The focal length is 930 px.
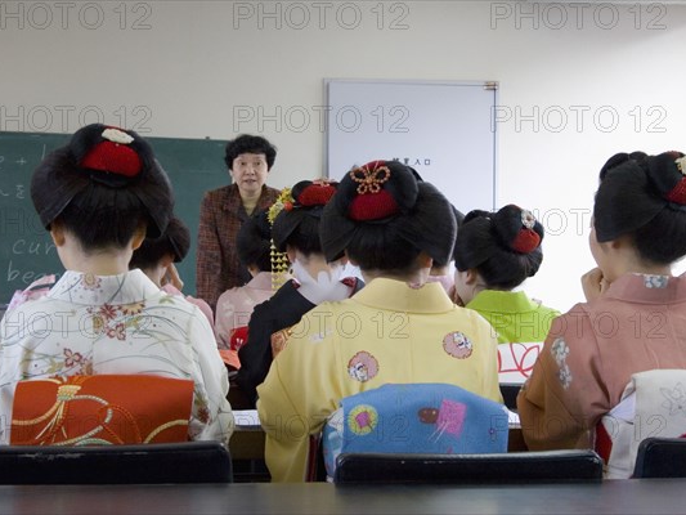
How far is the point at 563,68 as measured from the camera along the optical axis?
5.82 m

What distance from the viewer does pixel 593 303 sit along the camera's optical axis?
180 cm

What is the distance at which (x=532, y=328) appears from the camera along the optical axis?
278 cm

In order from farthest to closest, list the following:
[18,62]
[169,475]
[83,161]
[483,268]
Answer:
[18,62]
[483,268]
[83,161]
[169,475]

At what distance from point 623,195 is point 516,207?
1.14 meters

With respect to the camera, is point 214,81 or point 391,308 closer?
point 391,308

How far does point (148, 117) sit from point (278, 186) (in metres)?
0.85

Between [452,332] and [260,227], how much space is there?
1.49m

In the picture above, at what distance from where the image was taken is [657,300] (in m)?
1.77

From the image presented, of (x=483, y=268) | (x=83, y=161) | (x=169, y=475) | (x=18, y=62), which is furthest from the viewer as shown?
(x=18, y=62)

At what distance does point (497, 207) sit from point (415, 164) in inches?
23.1

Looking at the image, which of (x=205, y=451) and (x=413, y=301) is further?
(x=413, y=301)

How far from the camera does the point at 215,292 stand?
187 inches

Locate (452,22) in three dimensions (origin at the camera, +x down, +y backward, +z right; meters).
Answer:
(-1.45, -5.75, 0.68)

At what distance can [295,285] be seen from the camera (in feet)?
8.06

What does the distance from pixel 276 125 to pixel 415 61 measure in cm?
95

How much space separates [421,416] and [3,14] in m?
4.75

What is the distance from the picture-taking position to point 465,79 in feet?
18.8

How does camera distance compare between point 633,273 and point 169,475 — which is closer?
point 169,475

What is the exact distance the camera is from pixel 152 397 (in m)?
1.46

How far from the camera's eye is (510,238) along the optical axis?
2.88m

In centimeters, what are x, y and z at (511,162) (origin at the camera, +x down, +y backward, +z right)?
(-59, -577, 105)

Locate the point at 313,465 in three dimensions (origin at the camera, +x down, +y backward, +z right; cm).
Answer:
(39, -174, -6)
